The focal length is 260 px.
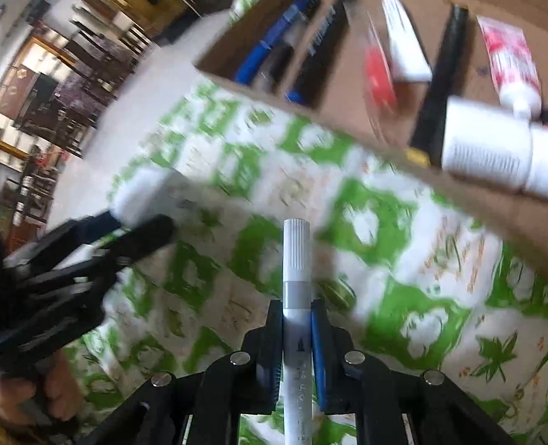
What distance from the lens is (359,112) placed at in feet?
0.441

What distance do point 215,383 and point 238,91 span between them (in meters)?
0.191

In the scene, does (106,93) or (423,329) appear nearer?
(423,329)

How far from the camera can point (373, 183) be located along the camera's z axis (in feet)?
0.406

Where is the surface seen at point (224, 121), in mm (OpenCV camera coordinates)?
(-40, -80, 190)

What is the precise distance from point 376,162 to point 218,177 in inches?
4.05

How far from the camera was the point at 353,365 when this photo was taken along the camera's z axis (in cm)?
7.0

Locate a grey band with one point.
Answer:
(297, 293)

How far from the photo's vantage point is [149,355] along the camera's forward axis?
0.525 feet

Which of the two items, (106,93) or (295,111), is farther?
(106,93)

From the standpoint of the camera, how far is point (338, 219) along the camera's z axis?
126 mm

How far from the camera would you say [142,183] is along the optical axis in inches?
5.69

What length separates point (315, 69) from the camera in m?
0.144

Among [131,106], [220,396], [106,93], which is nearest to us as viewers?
[220,396]

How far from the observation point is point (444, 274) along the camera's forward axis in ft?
0.311

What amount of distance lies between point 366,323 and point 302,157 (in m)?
0.097

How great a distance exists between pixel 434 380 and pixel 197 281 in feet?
0.466

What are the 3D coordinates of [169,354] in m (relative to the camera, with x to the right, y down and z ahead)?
(-0.076, 0.091, 0.154)
